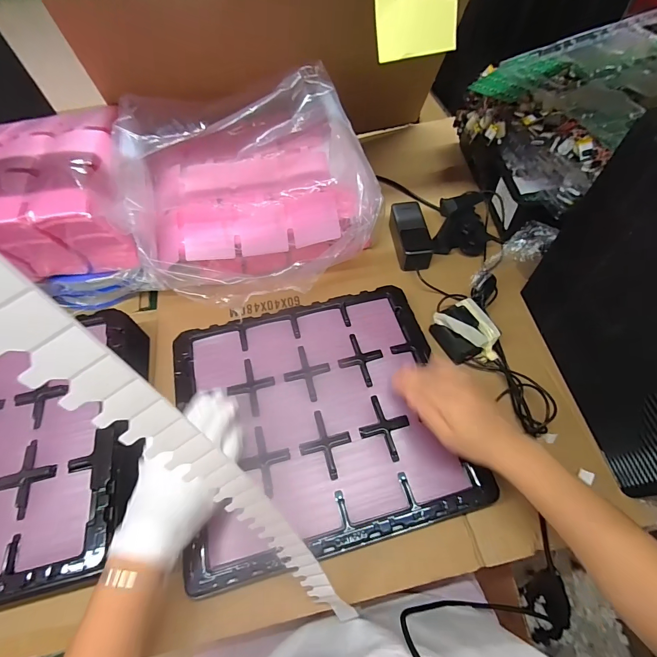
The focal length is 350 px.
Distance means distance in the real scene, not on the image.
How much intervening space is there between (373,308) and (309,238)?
0.492 feet

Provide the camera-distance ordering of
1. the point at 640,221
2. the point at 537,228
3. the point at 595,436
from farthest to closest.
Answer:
1. the point at 537,228
2. the point at 595,436
3. the point at 640,221

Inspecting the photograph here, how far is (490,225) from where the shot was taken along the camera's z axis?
681 mm

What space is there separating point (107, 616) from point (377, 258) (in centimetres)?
59.3

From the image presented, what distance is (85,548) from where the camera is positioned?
377 millimetres

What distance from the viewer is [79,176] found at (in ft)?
1.58

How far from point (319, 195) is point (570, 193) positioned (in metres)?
0.39

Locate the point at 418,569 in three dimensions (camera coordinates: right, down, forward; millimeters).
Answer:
(105, 282, 412)

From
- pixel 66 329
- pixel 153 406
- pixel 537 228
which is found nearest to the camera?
pixel 66 329

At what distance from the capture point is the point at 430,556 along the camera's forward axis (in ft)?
1.37

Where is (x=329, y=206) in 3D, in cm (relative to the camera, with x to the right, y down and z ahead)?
(0.1, -18.7, 53.8)

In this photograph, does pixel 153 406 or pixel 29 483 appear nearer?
pixel 153 406

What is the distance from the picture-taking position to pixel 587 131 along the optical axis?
51.9 centimetres

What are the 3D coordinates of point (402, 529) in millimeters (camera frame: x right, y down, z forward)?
(85, 231, 404)

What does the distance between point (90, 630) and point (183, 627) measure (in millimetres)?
122

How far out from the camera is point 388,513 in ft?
1.36

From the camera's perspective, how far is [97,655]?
303 mm

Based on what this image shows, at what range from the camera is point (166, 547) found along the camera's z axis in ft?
1.15

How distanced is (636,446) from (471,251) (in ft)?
1.23

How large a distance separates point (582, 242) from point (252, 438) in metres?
0.51

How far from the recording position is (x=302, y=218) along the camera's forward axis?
543 millimetres

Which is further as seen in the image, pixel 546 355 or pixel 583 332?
pixel 546 355

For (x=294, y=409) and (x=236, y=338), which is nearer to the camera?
(x=294, y=409)
